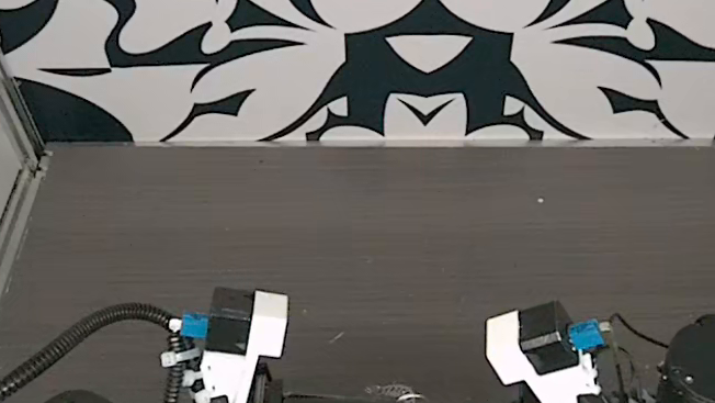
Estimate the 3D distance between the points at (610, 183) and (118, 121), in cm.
73.6
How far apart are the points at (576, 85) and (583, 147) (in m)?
0.105
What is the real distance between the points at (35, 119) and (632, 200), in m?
0.887
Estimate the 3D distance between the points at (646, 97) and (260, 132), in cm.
57.5
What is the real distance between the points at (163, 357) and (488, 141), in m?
0.845
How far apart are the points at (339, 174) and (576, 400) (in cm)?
75.9
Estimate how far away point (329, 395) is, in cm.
53.8
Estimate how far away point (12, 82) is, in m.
1.178
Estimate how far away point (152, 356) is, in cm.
49.4
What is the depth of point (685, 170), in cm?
125.9
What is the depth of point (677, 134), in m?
1.269
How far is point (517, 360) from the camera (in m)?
0.476
